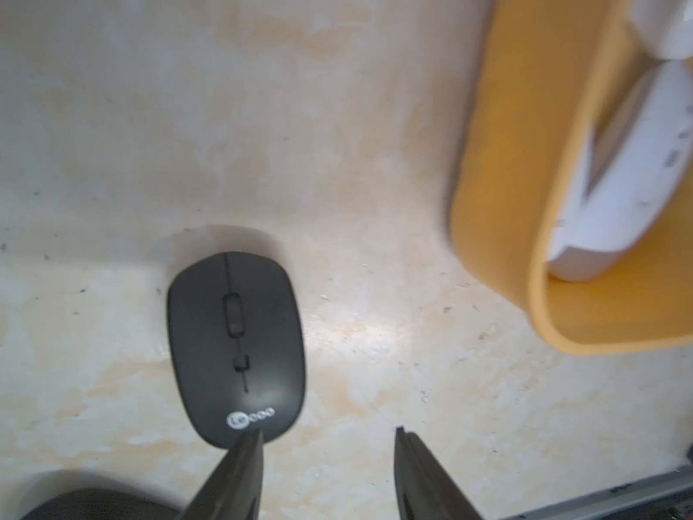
Which way, left or right, would the white mouse at pixel 647,142 travel in the picture if someone kicked it straight away from the black mouse at pixel 236,342? Answer: Right
If this image were projected onto a see-through screen, is the white mouse at pixel 647,142 on the left or right for viewers on the projector's side? Answer: Right
If I push the black mouse at pixel 236,342 from its left side, will it move toward the centre or away from the centre of the photo? Answer: Toward the centre
